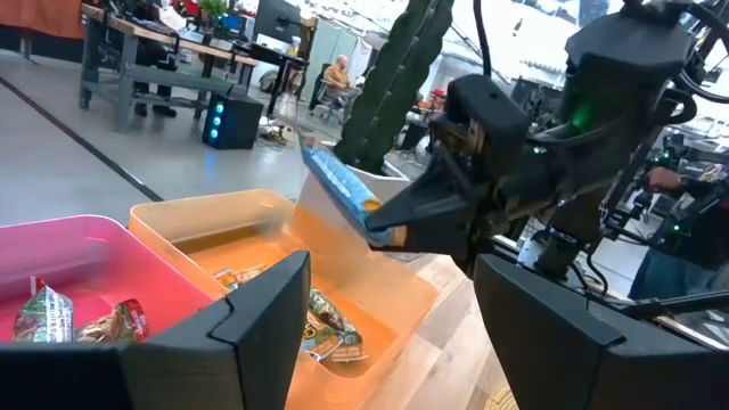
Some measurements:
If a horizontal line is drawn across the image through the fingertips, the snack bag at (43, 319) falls below it.
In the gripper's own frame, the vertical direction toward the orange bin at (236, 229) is down.
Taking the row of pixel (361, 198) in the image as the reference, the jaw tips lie below it.
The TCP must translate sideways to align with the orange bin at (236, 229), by 17 centimetres to the left.
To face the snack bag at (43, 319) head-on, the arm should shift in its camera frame down.
